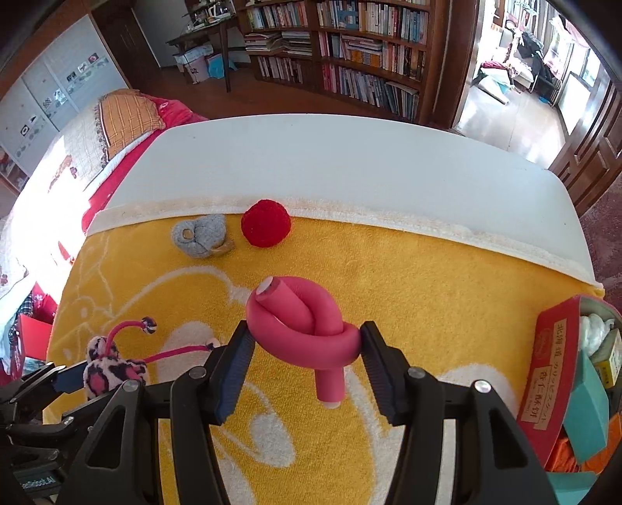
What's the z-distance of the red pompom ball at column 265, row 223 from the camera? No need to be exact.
The distance between the lens and the red pompom ball at column 265, row 223 is 190 mm.
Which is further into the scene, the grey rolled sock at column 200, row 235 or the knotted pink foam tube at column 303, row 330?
Between the grey rolled sock at column 200, row 235 and the knotted pink foam tube at column 303, row 330, the greater distance from the camera belongs to the grey rolled sock.
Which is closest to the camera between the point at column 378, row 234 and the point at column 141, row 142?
When the point at column 378, row 234 and the point at column 141, row 142 are compared by distance to the camera, the closer is the point at column 378, row 234.
